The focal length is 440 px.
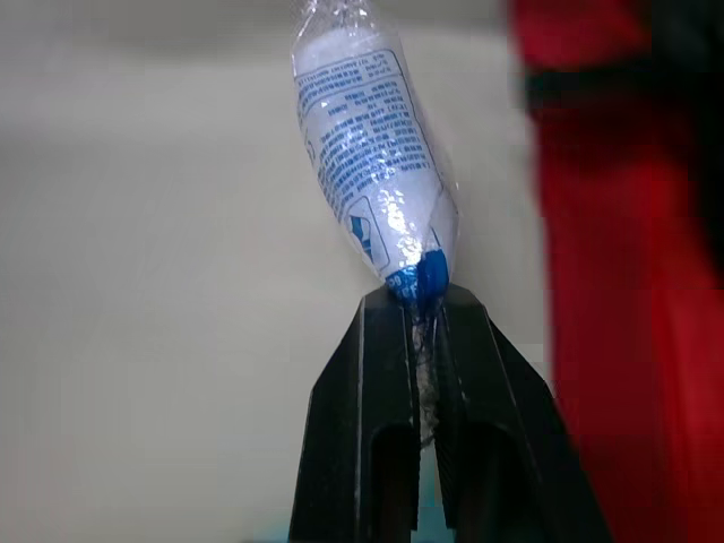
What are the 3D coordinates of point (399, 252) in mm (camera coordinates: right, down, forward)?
(7, -4, 90)

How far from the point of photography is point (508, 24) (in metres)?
0.190

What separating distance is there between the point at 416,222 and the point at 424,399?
0.036m

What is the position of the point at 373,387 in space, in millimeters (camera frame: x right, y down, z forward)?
(1, 16, 63)

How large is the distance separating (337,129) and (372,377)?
0.211 ft

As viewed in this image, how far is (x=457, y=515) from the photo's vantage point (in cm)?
6.8

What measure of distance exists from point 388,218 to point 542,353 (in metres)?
0.096

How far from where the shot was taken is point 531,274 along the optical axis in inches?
6.72

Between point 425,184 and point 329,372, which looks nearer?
point 329,372

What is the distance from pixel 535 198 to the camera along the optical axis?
0.576 feet

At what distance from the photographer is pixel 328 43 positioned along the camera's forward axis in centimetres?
11.2

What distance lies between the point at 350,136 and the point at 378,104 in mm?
11

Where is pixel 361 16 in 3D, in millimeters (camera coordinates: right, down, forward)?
(-1, -68, 115)

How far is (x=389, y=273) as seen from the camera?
9.0 centimetres

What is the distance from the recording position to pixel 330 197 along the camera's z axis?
106 mm

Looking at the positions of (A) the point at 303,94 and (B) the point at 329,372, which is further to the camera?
(A) the point at 303,94

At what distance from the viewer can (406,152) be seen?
101 mm

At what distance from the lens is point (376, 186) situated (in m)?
0.097

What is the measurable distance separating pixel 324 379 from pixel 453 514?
1.15 inches

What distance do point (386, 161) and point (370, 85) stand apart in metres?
0.022
